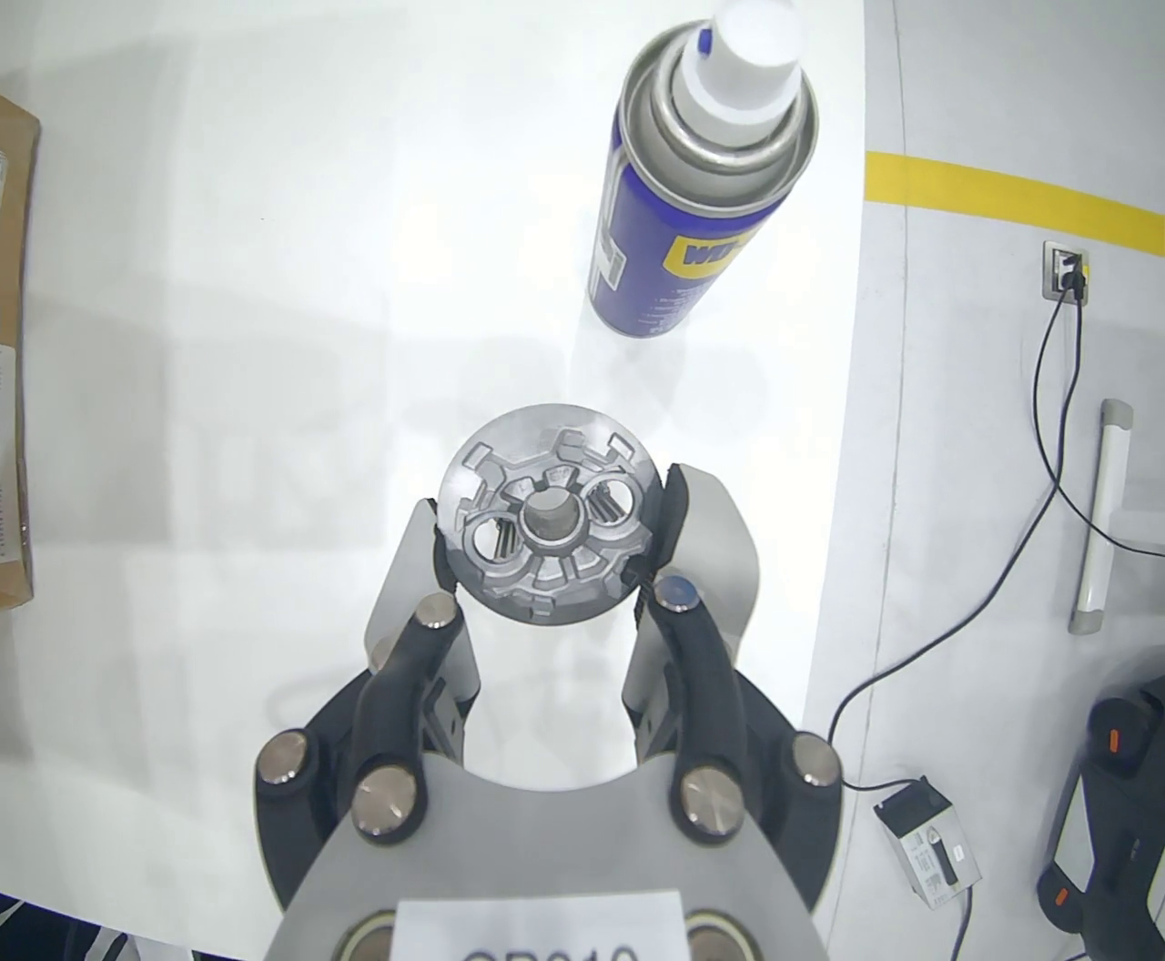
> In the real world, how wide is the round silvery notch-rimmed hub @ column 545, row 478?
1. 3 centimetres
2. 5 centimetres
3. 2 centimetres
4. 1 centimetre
2.
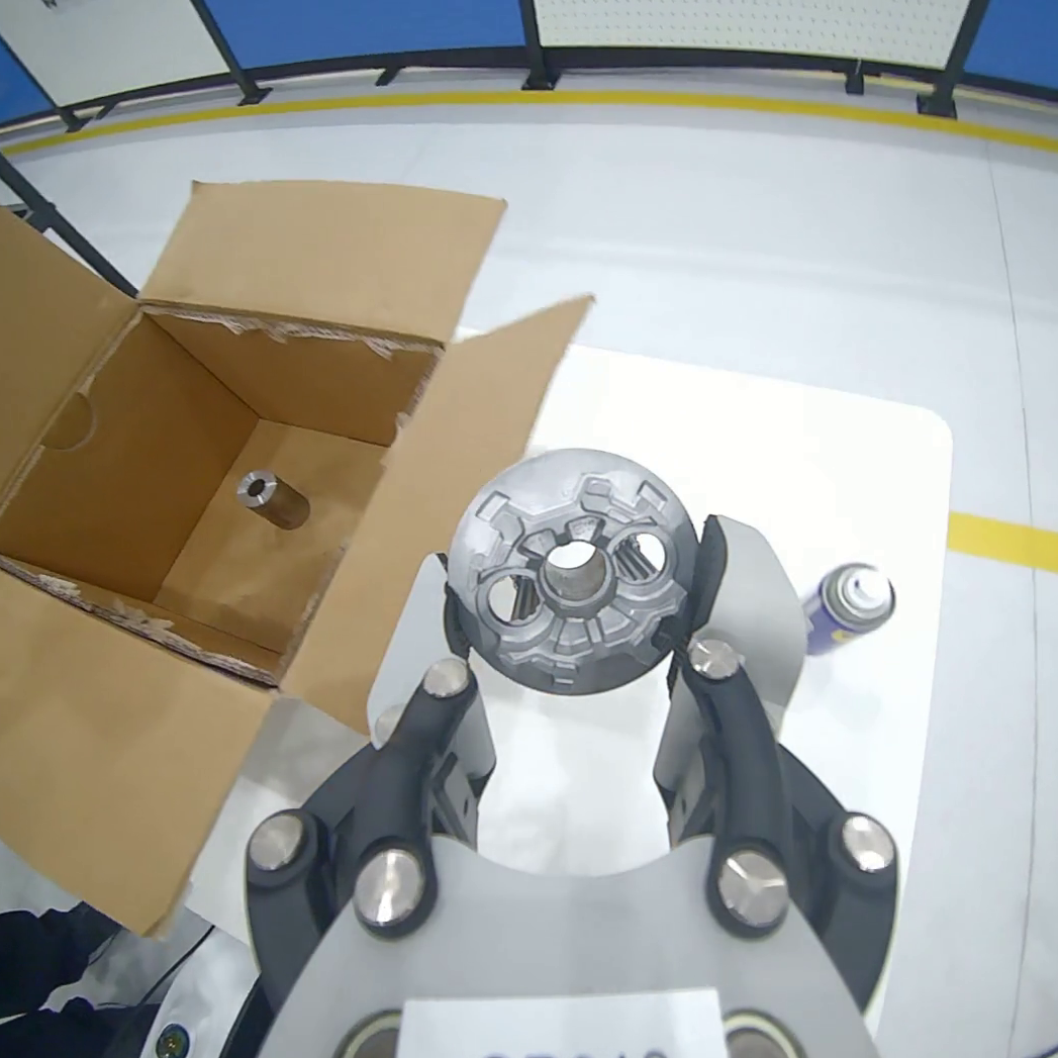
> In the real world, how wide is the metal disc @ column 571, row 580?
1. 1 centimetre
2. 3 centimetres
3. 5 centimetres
3.
